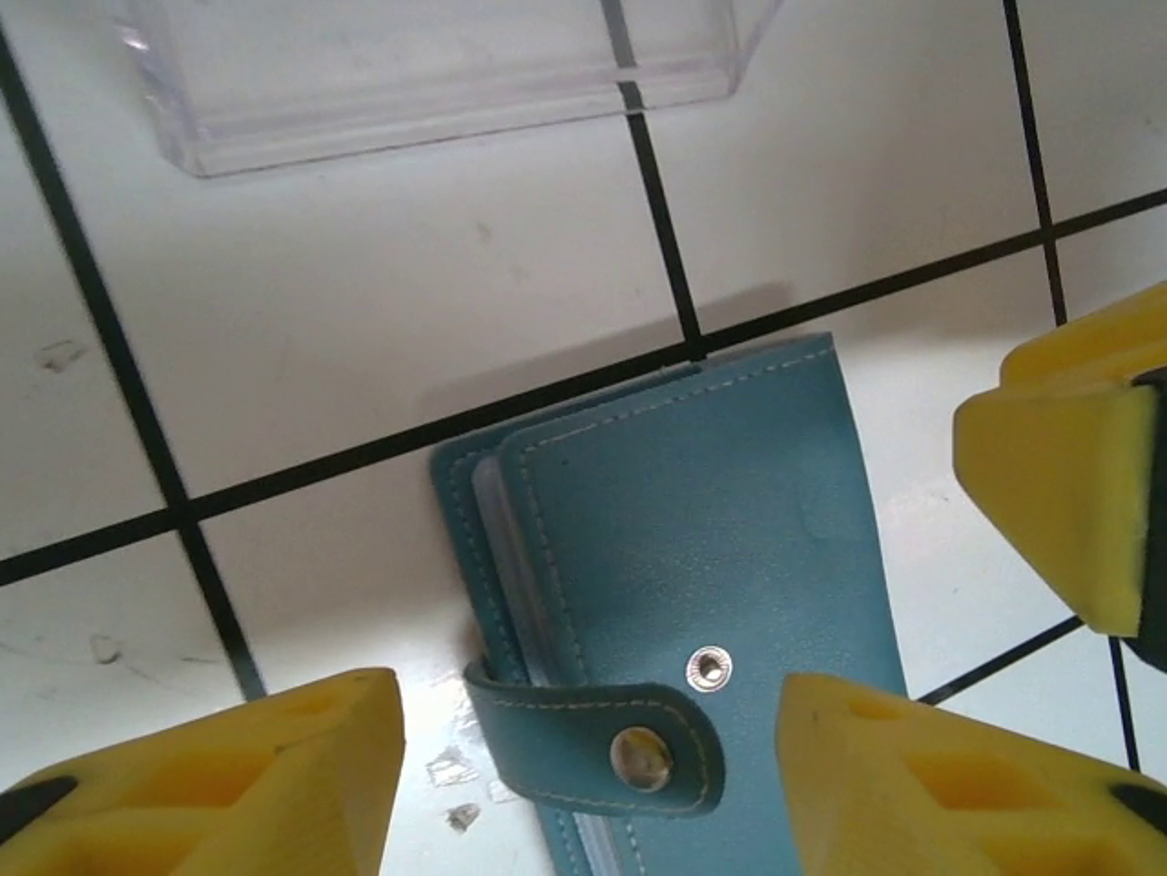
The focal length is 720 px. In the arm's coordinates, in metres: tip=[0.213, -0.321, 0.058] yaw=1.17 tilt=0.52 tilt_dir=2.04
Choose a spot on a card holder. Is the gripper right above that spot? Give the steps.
Card holder: pixel (666, 542)
Spot straight below the gripper: (523, 628)
Gap right in the image: about 0.026 m
Gap up in the image: about 0.014 m
Image right, in the arm's axes = (cos(yaw), sin(yaw)) = (cos(1.17), sin(1.17)) = (0.390, 0.921)
Image up, in the arm's axes = (-sin(yaw), cos(yaw)) = (-0.921, 0.390)
Move = gap right * image right + gap up * image up = 0.026 * (0.390, 0.921) + 0.014 * (-0.921, 0.390) = (-0.003, 0.029) m
New position = tip + move = (0.213, -0.321) + (-0.003, 0.029) = (0.210, -0.292) m
Length of the move = sqrt((-0.003)^2 + 0.029^2) = 0.029 m
Lined up (within 0.02 m)? 0.029 >= 0.02, so no
